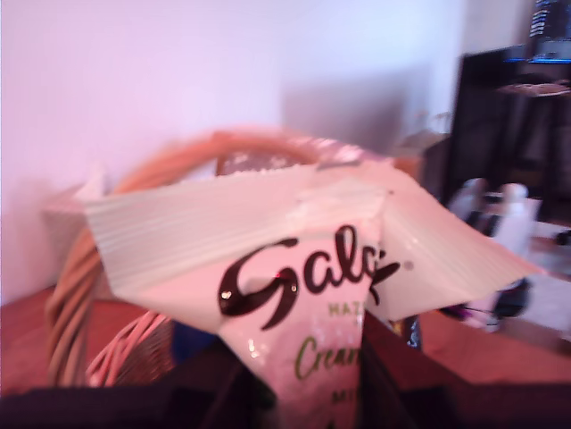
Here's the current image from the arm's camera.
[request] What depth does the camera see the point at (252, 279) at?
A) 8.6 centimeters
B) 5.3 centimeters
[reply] A)
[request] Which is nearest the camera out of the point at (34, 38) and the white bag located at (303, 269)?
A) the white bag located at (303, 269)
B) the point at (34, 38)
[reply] A)
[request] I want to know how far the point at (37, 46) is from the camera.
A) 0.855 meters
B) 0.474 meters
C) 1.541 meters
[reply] B)
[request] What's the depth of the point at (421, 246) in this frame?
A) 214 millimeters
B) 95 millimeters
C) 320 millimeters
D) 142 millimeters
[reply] B)
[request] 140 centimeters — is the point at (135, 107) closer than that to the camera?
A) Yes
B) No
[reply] A)
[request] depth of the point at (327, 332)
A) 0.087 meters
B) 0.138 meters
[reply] A)
